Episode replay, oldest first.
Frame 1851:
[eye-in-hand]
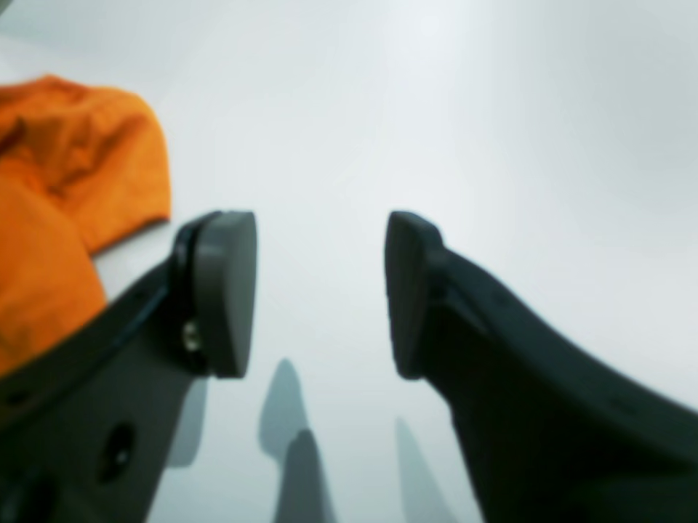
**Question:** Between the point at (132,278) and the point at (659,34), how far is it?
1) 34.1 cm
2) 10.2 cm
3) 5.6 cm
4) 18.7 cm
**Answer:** 1)

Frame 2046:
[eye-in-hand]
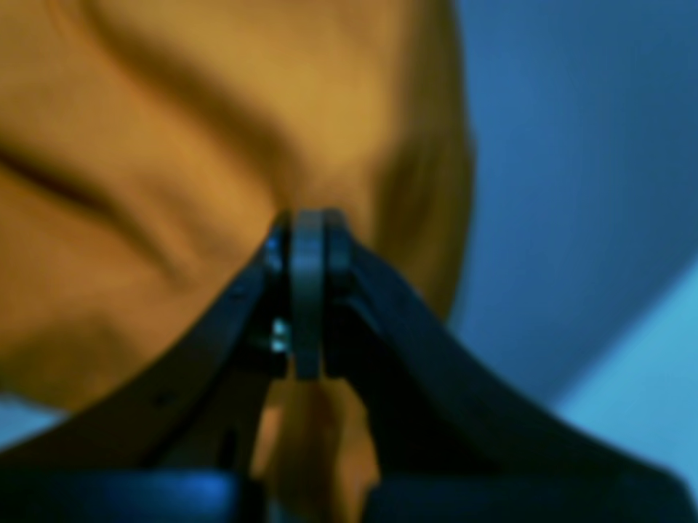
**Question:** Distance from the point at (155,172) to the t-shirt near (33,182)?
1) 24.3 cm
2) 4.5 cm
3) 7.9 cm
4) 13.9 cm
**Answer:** 2)

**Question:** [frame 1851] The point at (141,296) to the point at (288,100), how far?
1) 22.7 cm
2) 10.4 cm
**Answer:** 1)

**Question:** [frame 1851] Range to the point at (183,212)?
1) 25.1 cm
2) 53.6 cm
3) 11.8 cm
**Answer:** 1)

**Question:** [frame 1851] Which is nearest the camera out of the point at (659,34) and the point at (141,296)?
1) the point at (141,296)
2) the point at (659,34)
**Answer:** 1)

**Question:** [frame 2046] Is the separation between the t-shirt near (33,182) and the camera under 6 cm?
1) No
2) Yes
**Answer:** 1)

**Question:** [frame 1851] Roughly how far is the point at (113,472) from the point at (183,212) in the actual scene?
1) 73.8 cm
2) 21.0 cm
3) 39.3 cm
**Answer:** 2)

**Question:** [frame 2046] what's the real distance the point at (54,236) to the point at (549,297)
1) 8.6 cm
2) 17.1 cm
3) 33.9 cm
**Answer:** 2)

